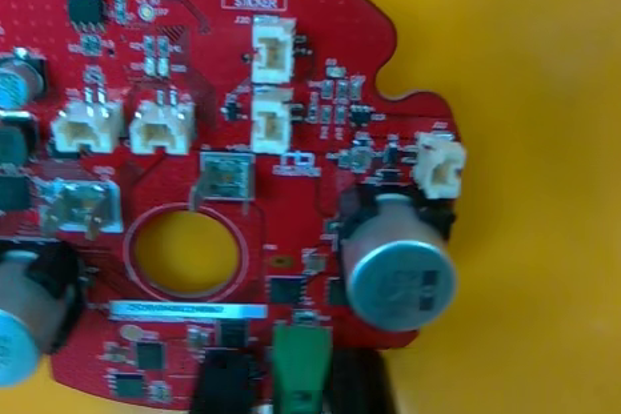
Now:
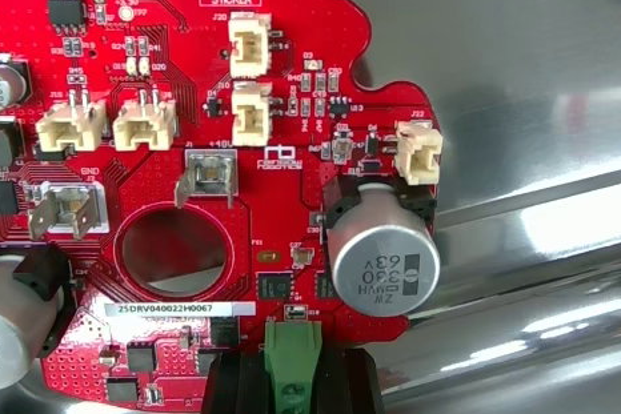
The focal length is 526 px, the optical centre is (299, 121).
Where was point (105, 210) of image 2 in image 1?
moved
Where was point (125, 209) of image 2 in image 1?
moved
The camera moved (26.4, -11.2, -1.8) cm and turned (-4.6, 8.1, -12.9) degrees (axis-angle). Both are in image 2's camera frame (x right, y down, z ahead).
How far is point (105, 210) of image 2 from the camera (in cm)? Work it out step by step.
Same point in image 1: it moved, so can't triangulate
Depth ~ 10.8 cm
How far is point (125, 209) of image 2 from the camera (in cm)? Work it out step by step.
Same point in image 1: it moved, so can't triangulate
Depth ~ 10.8 cm
